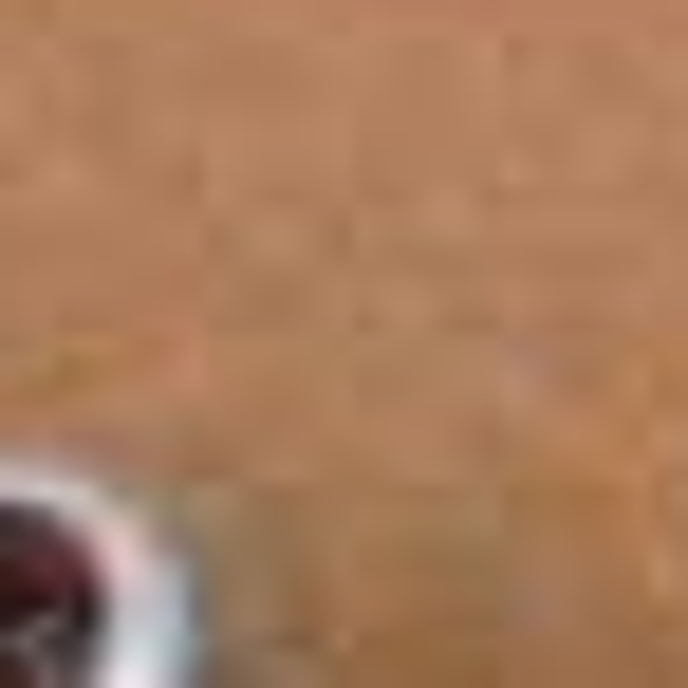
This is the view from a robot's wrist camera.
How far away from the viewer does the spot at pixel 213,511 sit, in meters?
0.329 m
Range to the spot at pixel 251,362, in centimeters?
34.8 cm
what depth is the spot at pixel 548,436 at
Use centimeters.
33.6 cm
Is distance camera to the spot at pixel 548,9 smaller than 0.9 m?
yep
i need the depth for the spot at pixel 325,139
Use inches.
15.0 in
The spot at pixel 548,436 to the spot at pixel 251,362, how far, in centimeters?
5.4 cm
